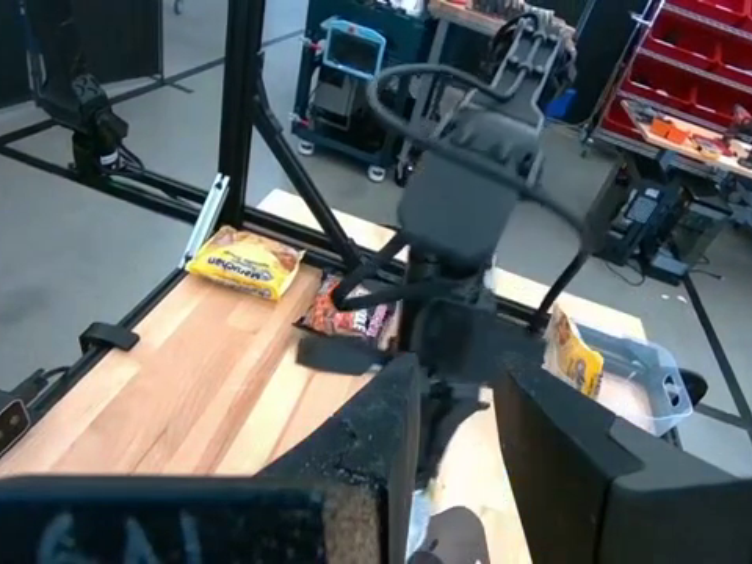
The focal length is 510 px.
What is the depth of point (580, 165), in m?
4.057
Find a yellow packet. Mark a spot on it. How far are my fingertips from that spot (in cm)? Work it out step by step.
Where the fingertips would meet: pixel (453, 371), depth: about 10.9 cm
Yellow packet: pixel (240, 259), depth: about 72.9 cm
Forward = object depth - fingertip depth = 72.9 - 10.9 = 62.0 cm
Right of the fingertips: about -24.7 cm
Down from the fingertips: about -5.6 cm
Straight-line distance = sqrt(forward^2 + right^2 + down^2) = sqrt(62.0^2 + (-24.7)^2 + (-5.6)^2) = 67.0 cm
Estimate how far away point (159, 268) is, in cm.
189.2
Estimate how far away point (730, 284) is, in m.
3.189
